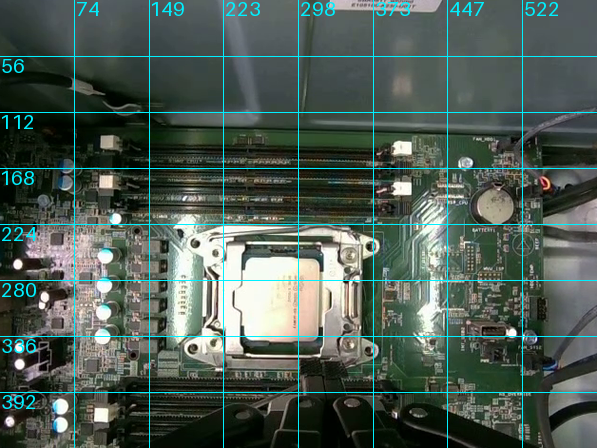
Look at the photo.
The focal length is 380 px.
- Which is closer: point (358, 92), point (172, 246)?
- Point (358, 92) is nearer the lens.
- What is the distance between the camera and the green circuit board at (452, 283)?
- Roughly 20.3 cm from the viewpoint.
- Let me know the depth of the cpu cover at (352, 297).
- 19.5 cm.
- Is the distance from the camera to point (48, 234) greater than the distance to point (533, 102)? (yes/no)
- Yes
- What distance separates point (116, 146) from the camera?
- Looks like 18.8 cm.
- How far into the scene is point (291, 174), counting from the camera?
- That's 20.2 cm.
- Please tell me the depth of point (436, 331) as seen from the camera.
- The camera is 20.1 cm from point (436, 331).
